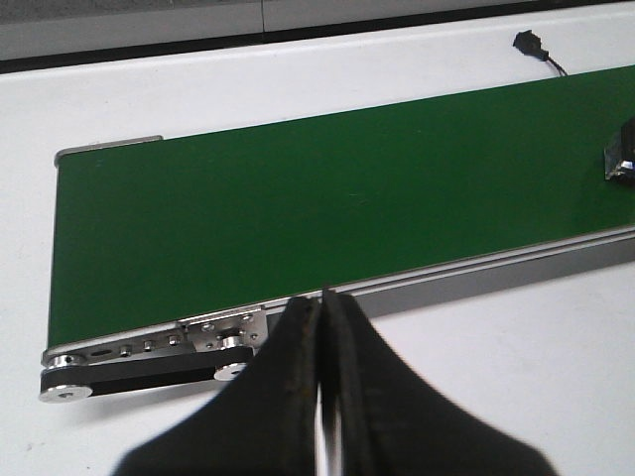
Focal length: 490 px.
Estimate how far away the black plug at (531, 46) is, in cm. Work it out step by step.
Physical span ≈ 4.3 cm
Endpoints: (518, 33), (545, 60)
Span in the image = √((545 - 518)² + (60 - 33)²) = 38 px
Distance from the camera = focal length × physical span / span in the image = 490 × 4.3 / 38 = 55.4 cm
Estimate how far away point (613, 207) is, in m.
0.35
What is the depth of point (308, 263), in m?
0.32
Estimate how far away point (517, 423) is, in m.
0.34
